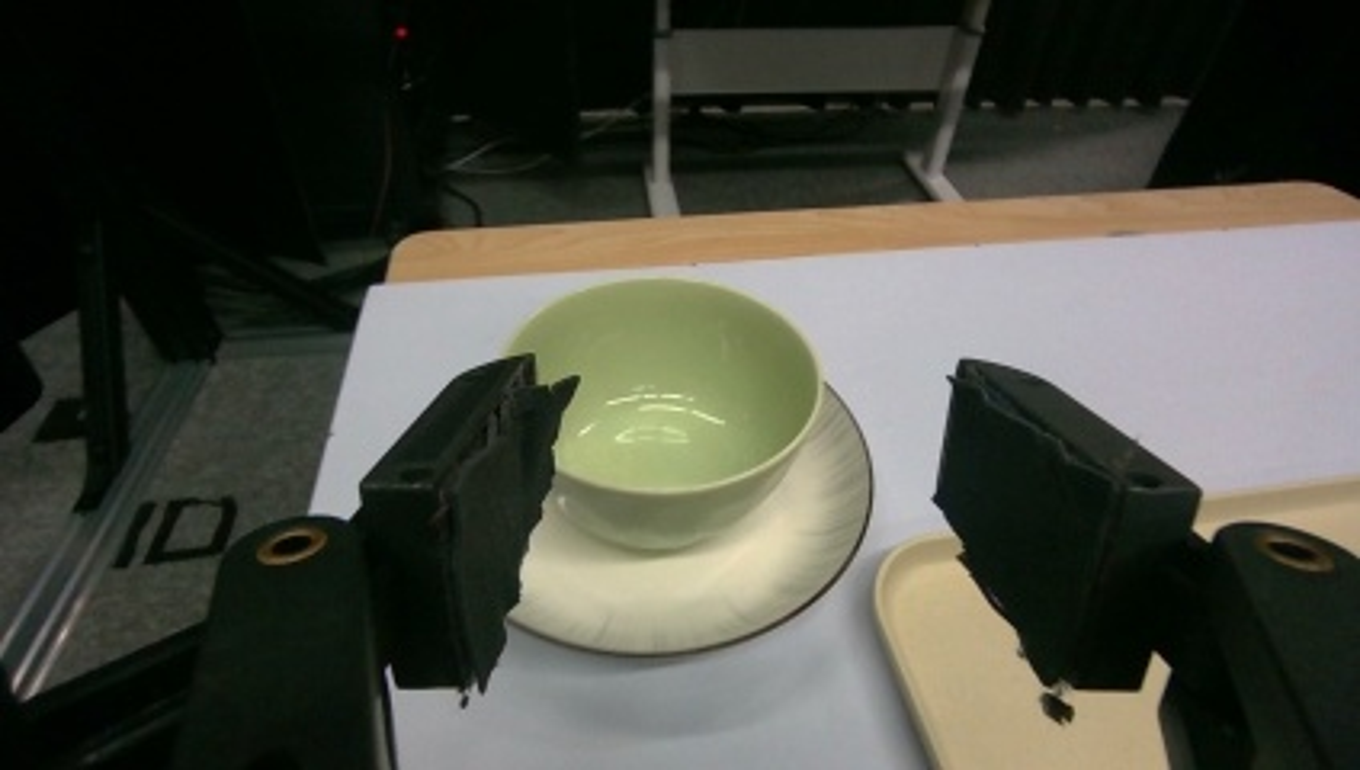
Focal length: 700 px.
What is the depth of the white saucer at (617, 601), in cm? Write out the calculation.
Actual size ≈ 14.5 cm
Edge pixels: (520, 624), (869, 480)
Size in the image = √((869 - 520)² + (624 - 480)²) = 378 px
Distance = focal length × actual size / size in the image = 700 × 14.5 / 378 = 26.9 cm
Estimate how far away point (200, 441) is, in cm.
113.7
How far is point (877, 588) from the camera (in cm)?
26.3
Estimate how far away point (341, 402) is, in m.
0.346
